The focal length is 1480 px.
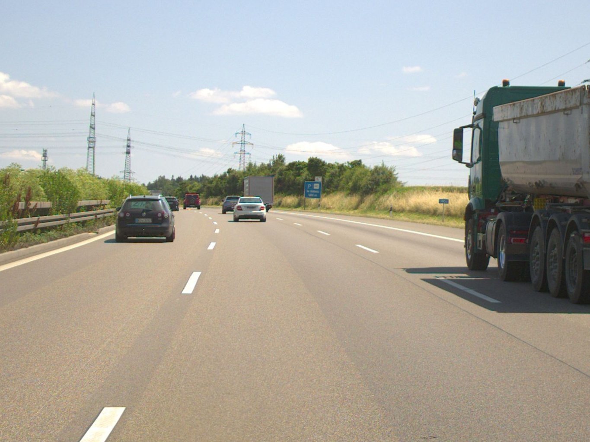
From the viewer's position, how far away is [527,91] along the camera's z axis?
28.4 metres

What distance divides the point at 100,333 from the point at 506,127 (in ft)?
47.7

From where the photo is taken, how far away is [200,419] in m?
9.92

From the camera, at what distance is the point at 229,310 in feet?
61.8

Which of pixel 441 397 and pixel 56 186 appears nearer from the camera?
pixel 441 397

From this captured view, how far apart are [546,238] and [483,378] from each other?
12665 mm

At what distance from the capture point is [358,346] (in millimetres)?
14542

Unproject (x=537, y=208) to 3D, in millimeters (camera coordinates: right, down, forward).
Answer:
(4644, -236, 28400)

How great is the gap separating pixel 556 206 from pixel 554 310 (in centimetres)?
551

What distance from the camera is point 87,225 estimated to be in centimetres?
4949

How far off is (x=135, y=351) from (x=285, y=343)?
163 cm

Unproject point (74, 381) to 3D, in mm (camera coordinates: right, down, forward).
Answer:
(-1734, 1261, 11665)

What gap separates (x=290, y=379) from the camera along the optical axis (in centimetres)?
1199

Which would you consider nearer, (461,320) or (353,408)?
(353,408)

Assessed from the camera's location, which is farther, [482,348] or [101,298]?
[101,298]

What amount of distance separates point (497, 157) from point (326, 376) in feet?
56.0

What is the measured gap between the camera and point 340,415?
395 inches

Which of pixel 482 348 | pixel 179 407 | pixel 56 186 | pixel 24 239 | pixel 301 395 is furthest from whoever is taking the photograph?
pixel 56 186

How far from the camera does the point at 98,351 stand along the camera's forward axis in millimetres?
13924

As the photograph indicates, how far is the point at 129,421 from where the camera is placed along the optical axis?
32.1 feet

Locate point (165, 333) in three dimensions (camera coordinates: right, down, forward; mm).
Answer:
(-1371, 1187, 15688)

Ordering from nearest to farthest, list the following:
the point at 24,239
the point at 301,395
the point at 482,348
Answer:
the point at 301,395, the point at 482,348, the point at 24,239

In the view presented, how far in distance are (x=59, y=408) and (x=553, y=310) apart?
10342mm
